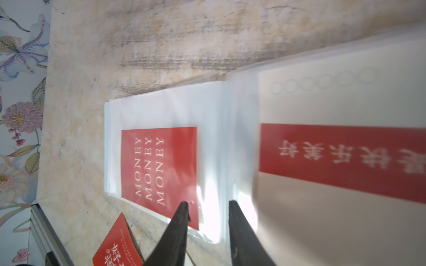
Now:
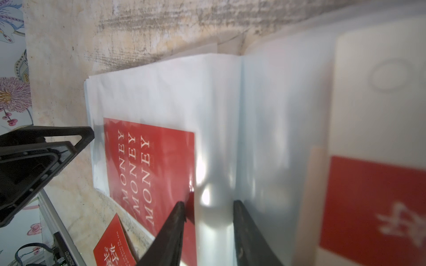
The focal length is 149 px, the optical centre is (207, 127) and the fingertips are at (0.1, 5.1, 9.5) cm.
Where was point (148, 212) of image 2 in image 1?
[159, 196]
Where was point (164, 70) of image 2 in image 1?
[179, 92]
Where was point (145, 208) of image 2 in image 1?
[157, 192]
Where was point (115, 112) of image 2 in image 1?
[134, 124]
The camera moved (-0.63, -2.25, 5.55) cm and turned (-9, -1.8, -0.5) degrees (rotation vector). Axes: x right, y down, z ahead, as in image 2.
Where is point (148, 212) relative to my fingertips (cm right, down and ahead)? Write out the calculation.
In image 1: (159, 196)
Lens distortion: small
Corrected for the turn = (159, 196) rotated by (9, 1.8, 0.5) degrees = (166, 168)
Parallax in y = 168 - 212 = -44 px
Pixels from centre = 168 - 127 = 41 px
Depth = (focal length * move down - pixels from centre * move ahead) / parallax = (149 * (-2.25) - 41 * 5.55) / (-44) = (-335.25 - 227.55) / (-44) = -562.8 / (-44) = 12.8 cm
Right of the camera ≈ -5.1 cm
Down from the camera ≈ 6.9 cm
Offset = (right, down, depth) - fingertips = (-5.1, 6.9, 12.8) - (0.1, 5.1, 9.5) = (-5.2, 1.8, 3.3) cm
Between the fingers? no
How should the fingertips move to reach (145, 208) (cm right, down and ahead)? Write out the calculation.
In image 1: (157, 192)
Lens distortion: small
Corrected for the turn = (157, 192) rotated by (9, 1.8, 0.5) degrees = (164, 165)
Parallax in y = 165 - 208 = -43 px
Pixels from centre = 165 - 127 = 38 px
Depth = (focal length * move down - pixels from centre * move ahead) / parallax = (149 * (-2.25) - 38 * 5.55) / (-43) = (-335.25 - 210.9) / (-43) = -546.15 / (-43) = 12.7 cm
Right of the camera ≈ -5.3 cm
Down from the camera ≈ 6.4 cm
Offset = (right, down, depth) - fingertips = (-5.3, 6.4, 12.7) - (0.1, 5.1, 9.5) = (-5.4, 1.3, 3.2) cm
Between the fingers? no
